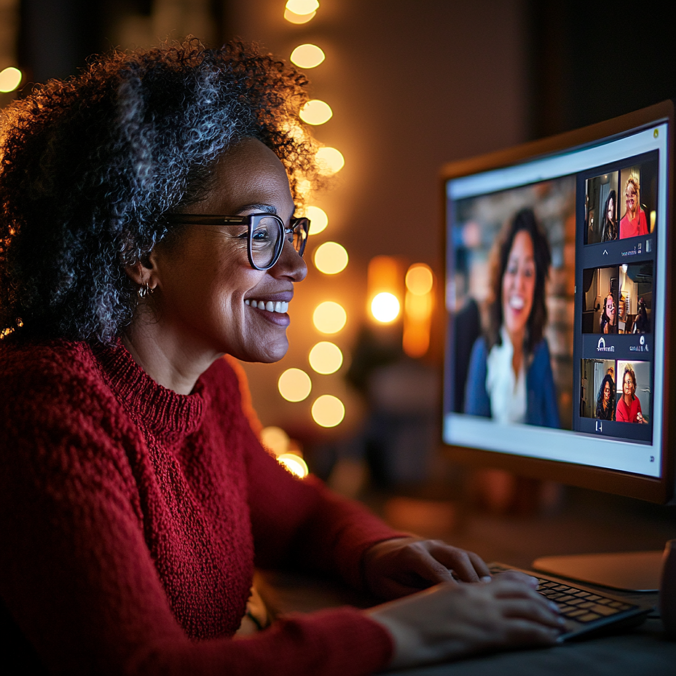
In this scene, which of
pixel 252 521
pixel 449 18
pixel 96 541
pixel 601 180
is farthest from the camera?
pixel 449 18

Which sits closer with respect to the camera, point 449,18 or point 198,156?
point 198,156

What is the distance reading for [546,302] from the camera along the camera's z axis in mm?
935

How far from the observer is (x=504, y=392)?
103cm

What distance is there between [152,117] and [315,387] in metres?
1.61

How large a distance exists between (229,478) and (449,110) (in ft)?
6.03

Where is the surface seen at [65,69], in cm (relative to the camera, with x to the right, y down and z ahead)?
(-105, -103, 231)

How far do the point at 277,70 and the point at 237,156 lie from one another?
0.94 feet

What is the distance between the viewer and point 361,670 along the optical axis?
0.52 meters

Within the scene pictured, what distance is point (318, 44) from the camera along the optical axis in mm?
2352

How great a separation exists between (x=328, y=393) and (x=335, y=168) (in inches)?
34.1

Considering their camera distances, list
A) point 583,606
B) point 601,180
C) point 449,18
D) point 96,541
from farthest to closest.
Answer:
1. point 449,18
2. point 601,180
3. point 583,606
4. point 96,541

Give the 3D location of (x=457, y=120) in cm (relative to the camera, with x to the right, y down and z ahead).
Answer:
(46, -83, 230)

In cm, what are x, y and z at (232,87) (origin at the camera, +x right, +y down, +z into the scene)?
(-17, -39, 95)

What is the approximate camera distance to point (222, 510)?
88 cm

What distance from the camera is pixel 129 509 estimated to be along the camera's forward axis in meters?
0.63

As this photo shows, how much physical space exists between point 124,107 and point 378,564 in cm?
70

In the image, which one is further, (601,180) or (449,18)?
(449,18)

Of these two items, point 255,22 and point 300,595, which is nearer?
point 300,595

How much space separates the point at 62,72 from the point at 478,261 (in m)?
1.96

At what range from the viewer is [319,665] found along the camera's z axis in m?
0.52

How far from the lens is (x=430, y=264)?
2041 mm

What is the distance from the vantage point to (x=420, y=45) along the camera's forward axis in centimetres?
229
